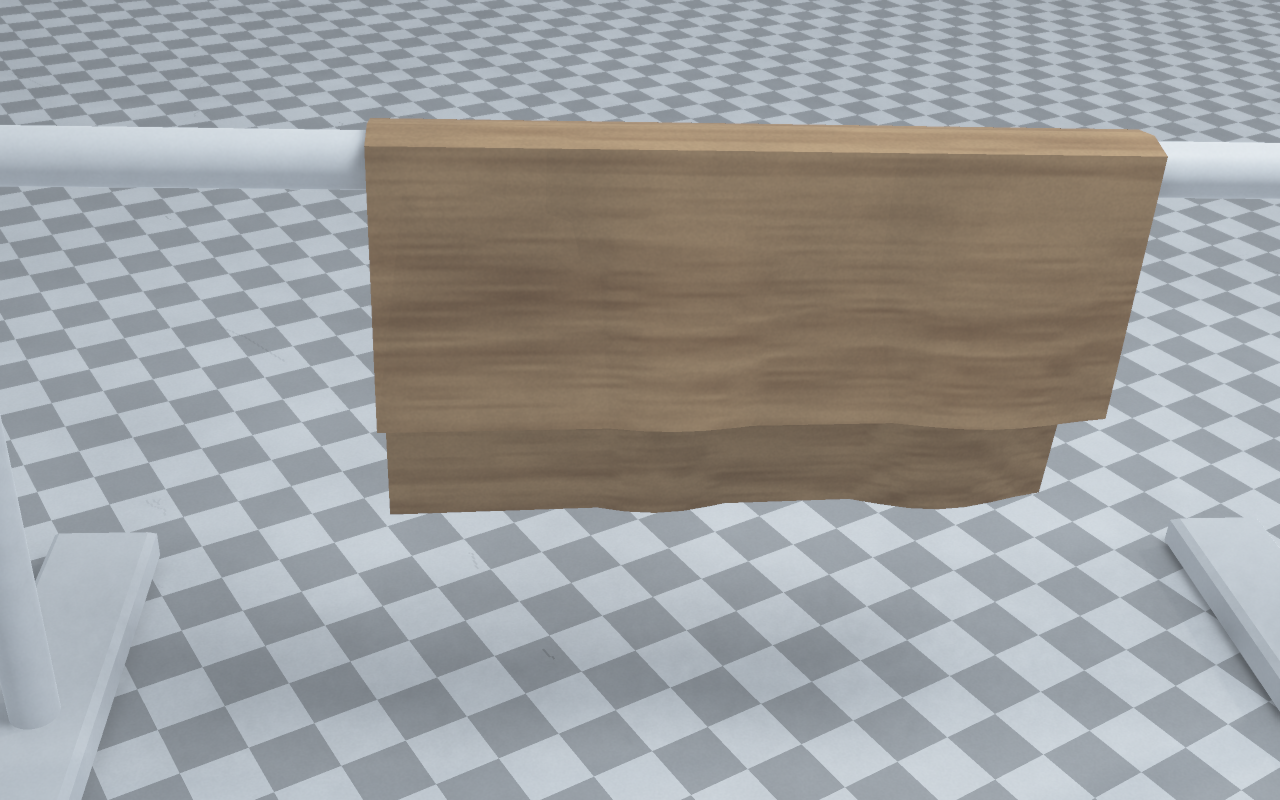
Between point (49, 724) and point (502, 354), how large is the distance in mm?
160

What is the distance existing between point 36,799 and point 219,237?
35.0cm

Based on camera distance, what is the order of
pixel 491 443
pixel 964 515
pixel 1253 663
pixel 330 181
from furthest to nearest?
pixel 964 515, pixel 1253 663, pixel 491 443, pixel 330 181

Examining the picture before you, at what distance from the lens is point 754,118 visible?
0.819m

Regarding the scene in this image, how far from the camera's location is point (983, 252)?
1.039 ft

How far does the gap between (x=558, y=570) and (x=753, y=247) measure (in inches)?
6.80

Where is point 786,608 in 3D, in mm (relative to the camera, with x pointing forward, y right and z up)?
(442, 45, -64)

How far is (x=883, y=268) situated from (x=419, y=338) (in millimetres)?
102

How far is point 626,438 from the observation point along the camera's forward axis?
35.7 centimetres

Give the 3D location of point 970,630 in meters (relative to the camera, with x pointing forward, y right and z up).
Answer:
(0.437, 0.100, -0.070)

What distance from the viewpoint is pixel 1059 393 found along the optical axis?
0.335 meters

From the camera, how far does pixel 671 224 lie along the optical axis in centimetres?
30.7

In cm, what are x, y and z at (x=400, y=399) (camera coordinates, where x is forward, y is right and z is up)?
(31.9, -5.3, 0.0)

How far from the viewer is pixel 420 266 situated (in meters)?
0.306

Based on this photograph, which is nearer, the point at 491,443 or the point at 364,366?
the point at 491,443

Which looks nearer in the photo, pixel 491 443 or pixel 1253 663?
pixel 491 443

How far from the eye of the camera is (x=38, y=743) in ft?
1.189

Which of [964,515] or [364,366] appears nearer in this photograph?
[964,515]

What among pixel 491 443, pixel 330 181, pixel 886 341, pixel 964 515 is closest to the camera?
pixel 330 181

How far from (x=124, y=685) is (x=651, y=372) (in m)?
0.184

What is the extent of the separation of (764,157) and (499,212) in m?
0.057

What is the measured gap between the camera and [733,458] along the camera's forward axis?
0.366 meters

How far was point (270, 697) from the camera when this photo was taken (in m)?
0.398
